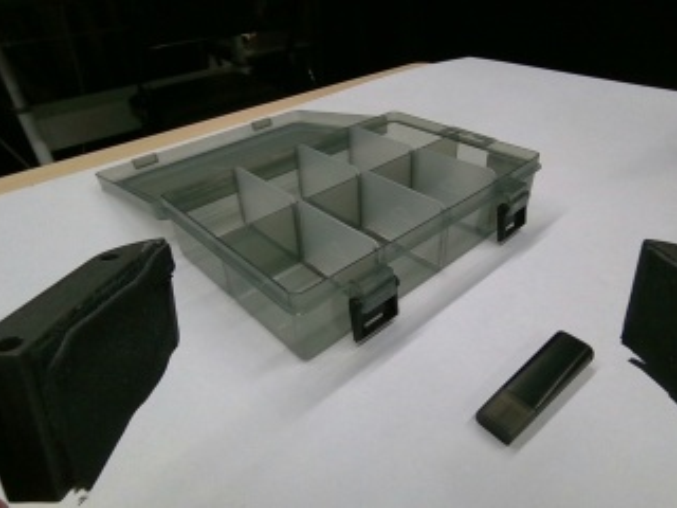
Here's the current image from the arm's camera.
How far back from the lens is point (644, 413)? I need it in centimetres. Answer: It's 17.4 cm away.
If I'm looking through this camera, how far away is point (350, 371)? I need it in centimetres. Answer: Somewhere near 20.3 cm.
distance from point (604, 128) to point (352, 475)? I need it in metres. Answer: Estimated: 0.409 m.
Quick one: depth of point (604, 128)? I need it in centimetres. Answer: It's roughly 42.0 cm from the lens.
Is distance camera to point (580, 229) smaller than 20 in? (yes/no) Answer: Yes.
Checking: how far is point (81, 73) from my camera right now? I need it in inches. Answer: Somewhere near 55.4 in.
